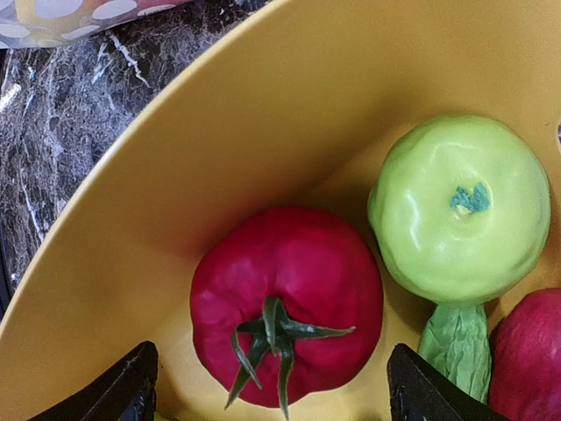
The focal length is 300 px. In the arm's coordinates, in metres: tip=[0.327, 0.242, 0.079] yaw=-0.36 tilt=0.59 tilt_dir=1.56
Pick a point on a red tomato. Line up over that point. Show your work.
Red tomato: at (285, 294)
Where the gripper would land: (273, 363)
Offset right in the picture ≈ 0.005 m
Offset up in the picture ≈ 0.026 m
Picture right, in the arm's axes = (cos(yaw), sin(yaw)) = (cos(-0.36), sin(-0.36)) = (0.936, -0.352)
Picture up, in the arm's axes = (-sin(yaw), cos(yaw)) = (0.352, 0.936)
Move = offset right · picture right + offset up · picture up = 0.005 · (0.936, -0.352) + 0.026 · (0.352, 0.936) = (0.014, 0.023) m
Goal = tip + move = (0.327, 0.242) + (0.014, 0.023) = (0.341, 0.265) m
Length of the move = √(0.014² + 0.023²) = 0.027 m
Already lined up (within 0.02 m)? 0.027 ≥ 0.02, so no
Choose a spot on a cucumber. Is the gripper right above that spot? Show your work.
Cucumber: at (456, 346)
Where the gripper would land: (273, 363)
Offset right in the picture ≈ 0.074 m
Offset up in the picture ≈ -0.005 m (measured parallel to the ground, though from here the point appears above the landing spot)
Picture right, in the arm's axes = (cos(yaw), sin(yaw)) = (cos(-0.36), sin(-0.36)) = (0.936, -0.352)
Picture up, in the arm's axes = (-sin(yaw), cos(yaw)) = (0.352, 0.936)
Move = offset right · picture right + offset up · picture up = 0.074 · (0.936, -0.352) + (-0.005) · (0.352, 0.936) = (0.068, -0.031) m
Goal = tip + move = (0.327, 0.242) + (0.068, -0.031) = (0.395, 0.211) m
Length of the move = √(0.068² + (-0.031)²) = 0.075 m
Lined up (within 0.02 m)? 0.075 ≥ 0.02, so no
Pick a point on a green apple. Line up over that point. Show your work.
Green apple: at (460, 205)
Where the gripper would land: (273, 363)
Offset right in the picture ≈ 0.060 m
Offset up in the picture ≈ 0.051 m
Picture right, in the arm's axes = (cos(yaw), sin(yaw)) = (cos(-0.36), sin(-0.36)) = (0.936, -0.352)
Picture up, in the arm's axes = (-sin(yaw), cos(yaw)) = (0.352, 0.936)
Move = offset right · picture right + offset up · picture up = 0.060 · (0.936, -0.352) + 0.051 · (0.352, 0.936) = (0.074, 0.027) m
Goal = tip + move = (0.327, 0.242) + (0.074, 0.027) = (0.401, 0.269) m
Length of the move = √(0.074² + 0.027²) = 0.079 m
Already lined up (within 0.02 m)? 0.079 ≥ 0.02, so no
